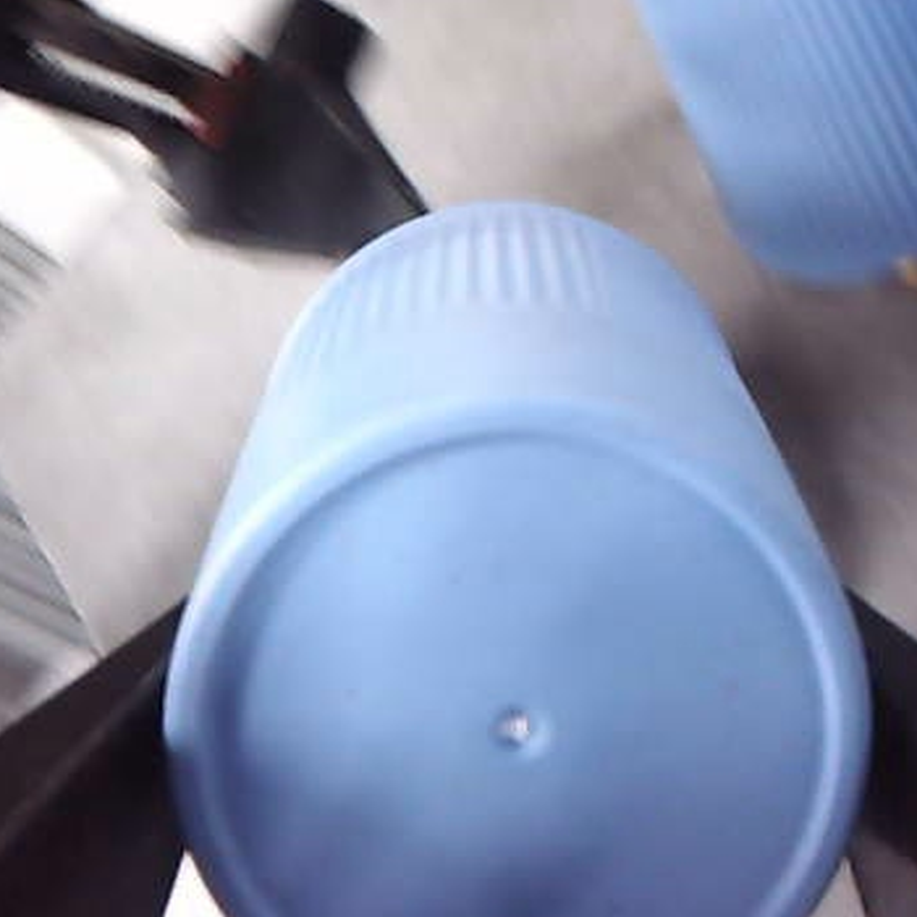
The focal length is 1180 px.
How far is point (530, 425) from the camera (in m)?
0.086
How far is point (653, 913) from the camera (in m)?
0.096
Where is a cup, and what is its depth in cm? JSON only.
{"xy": [520, 674], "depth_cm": 9.1}
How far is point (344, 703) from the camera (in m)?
0.092
